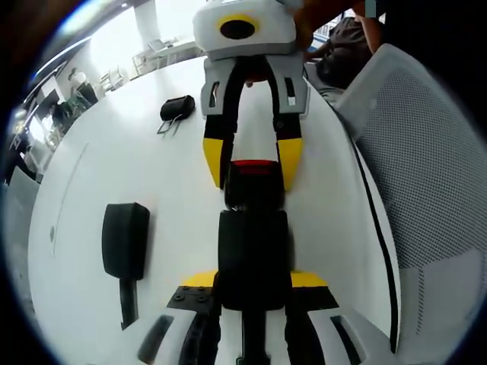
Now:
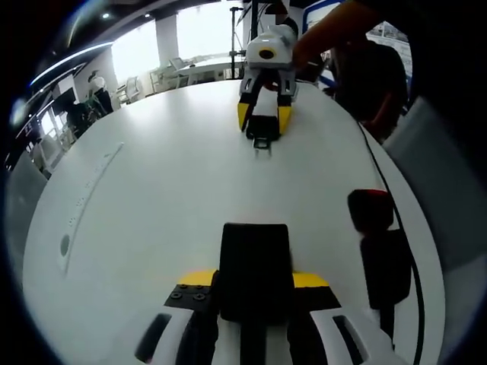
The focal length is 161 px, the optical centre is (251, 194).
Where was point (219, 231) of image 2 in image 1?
[118, 200]
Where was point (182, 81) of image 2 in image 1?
[161, 62]
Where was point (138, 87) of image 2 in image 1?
[121, 73]
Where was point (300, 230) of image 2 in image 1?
[169, 196]
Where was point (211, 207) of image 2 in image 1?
[119, 181]
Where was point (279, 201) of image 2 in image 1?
[162, 169]
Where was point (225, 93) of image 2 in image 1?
[174, 72]
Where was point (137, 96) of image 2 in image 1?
[121, 82]
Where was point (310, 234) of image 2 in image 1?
[177, 200]
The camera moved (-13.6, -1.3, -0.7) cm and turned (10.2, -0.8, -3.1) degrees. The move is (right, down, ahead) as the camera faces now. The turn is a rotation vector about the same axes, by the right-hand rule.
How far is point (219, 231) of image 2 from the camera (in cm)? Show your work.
In image 1: (118, 200)
Lens distortion: too large to triangulate
Depth by eye ≈ 16.0 cm
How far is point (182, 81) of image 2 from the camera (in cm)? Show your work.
In image 1: (161, 62)
Lens distortion: too large to triangulate
Depth by eye ≈ 175.5 cm
